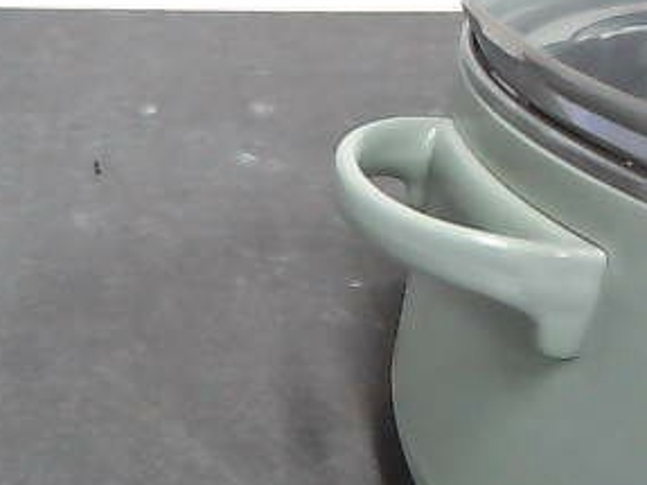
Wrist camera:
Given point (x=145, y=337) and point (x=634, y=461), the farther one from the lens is point (x=145, y=337).
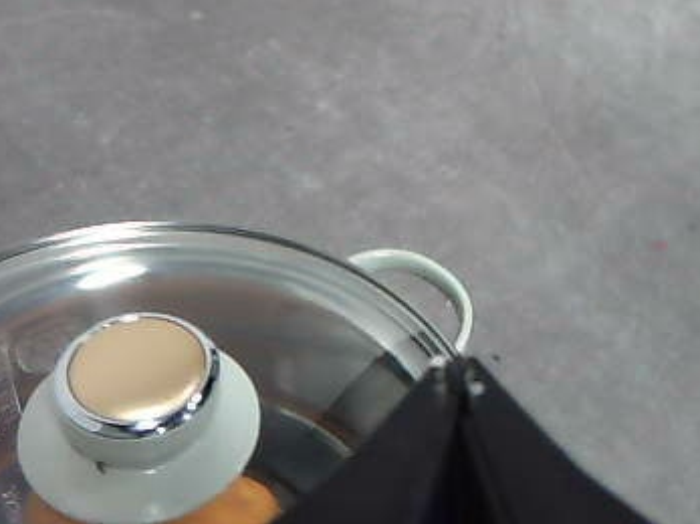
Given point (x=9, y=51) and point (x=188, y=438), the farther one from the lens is point (x=9, y=51).
